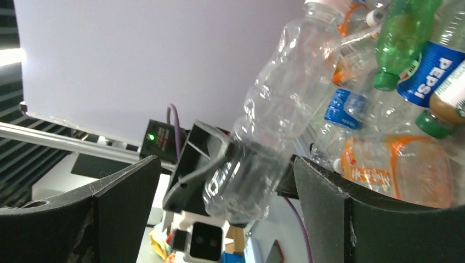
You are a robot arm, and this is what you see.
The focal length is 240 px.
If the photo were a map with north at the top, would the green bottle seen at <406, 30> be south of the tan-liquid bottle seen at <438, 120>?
no
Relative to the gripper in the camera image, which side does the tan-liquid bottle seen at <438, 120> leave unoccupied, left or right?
left
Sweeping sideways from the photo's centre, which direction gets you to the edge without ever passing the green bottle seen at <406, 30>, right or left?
left
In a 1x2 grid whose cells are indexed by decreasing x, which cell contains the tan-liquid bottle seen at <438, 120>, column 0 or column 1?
column 0
